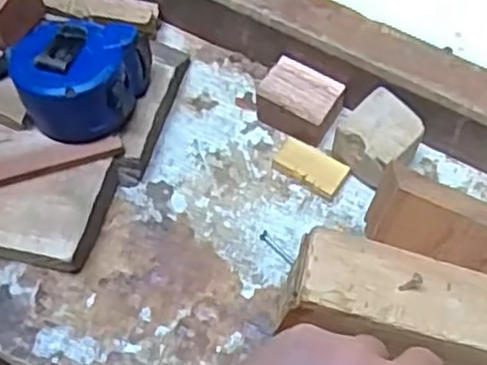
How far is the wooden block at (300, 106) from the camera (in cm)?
43.0
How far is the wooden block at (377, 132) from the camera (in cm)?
41.1
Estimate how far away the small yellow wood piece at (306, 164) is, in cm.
42.2
